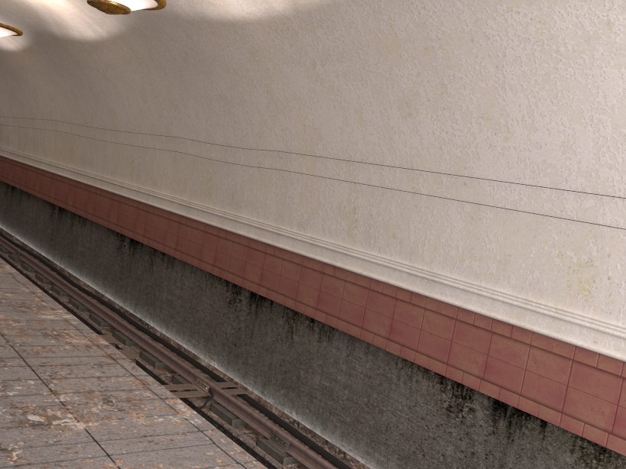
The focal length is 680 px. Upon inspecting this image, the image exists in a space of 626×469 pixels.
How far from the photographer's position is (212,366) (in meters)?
9.63

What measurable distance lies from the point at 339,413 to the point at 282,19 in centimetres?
434

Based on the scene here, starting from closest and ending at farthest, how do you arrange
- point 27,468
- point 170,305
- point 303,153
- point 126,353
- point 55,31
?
point 27,468 → point 303,153 → point 126,353 → point 170,305 → point 55,31

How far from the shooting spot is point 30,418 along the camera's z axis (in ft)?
14.7

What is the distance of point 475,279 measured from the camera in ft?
20.5

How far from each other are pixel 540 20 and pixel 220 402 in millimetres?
5551

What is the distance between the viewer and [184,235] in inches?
415

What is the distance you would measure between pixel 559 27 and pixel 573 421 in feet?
9.96

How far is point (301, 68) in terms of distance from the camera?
743 centimetres

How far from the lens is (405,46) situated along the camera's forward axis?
606 centimetres

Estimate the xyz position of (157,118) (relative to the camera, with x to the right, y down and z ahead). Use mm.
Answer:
(-2561, -1914, 11055)

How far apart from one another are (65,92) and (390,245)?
9.74 m

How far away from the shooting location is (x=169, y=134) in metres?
10.9

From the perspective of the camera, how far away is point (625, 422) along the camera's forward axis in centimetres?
512

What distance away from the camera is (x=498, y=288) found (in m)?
6.07

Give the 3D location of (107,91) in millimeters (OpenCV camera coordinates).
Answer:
(-3748, -2612, 12246)

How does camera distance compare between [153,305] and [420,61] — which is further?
[153,305]

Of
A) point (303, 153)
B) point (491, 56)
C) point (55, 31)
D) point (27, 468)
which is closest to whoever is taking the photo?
point (27, 468)

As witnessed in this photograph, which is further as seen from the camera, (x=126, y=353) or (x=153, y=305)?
(x=153, y=305)

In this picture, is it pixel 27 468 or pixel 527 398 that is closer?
pixel 27 468

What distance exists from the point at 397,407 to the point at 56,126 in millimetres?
11522

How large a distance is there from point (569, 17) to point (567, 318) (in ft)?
7.73

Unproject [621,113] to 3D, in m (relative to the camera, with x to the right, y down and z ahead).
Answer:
(2.21, -0.87, 4.87)
